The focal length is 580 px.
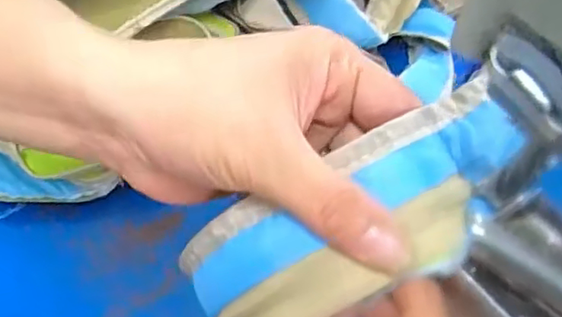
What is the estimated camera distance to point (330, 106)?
23.3 centimetres

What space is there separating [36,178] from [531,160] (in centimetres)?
40.9

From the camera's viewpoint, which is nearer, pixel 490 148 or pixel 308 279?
pixel 308 279

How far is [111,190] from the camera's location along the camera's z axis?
1.651ft

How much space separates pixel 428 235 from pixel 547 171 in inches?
1.76

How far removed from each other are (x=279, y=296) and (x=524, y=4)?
128 millimetres

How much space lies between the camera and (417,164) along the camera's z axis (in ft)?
0.71

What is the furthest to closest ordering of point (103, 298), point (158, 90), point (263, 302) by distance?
point (103, 298) > point (263, 302) > point (158, 90)

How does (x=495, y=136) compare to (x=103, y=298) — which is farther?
(x=103, y=298)

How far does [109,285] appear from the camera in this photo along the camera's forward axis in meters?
0.47

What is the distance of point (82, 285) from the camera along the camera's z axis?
0.48 m

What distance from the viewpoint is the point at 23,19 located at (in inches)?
8.65

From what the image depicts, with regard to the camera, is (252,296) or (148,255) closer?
(252,296)

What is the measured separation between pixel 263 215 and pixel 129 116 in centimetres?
6.2

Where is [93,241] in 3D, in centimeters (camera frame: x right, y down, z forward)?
(-16.3, 7.2, 49.8)

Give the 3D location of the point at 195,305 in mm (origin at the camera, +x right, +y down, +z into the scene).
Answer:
(-68, 117, 459)

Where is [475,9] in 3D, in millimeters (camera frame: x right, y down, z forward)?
(52, -40, 160)

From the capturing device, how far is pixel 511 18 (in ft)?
0.51

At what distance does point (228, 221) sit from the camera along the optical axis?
9.03 inches

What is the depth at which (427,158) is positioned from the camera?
8.62 inches

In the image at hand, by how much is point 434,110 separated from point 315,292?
0.09 meters

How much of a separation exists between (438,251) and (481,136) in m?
0.06

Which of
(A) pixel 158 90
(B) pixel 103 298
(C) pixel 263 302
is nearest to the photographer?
(A) pixel 158 90
